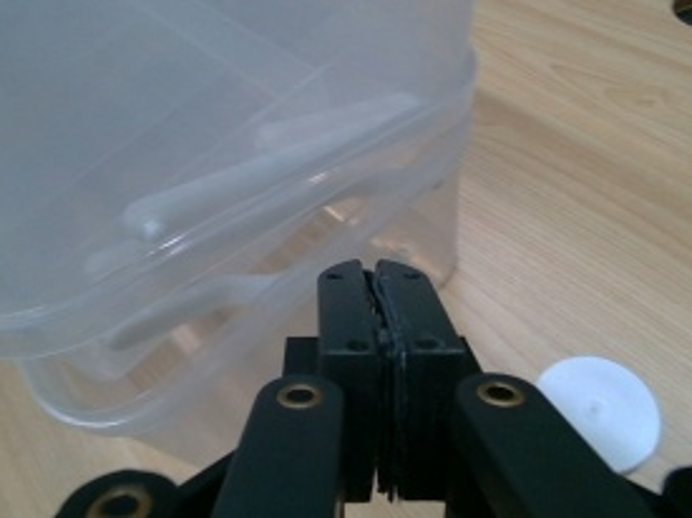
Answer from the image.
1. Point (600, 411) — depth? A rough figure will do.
7 inches.
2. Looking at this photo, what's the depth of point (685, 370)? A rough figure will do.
9 inches.
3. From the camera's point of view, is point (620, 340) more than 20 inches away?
Nope.
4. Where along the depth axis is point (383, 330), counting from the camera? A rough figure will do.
3 inches.
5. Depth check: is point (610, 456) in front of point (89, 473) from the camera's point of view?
Yep.
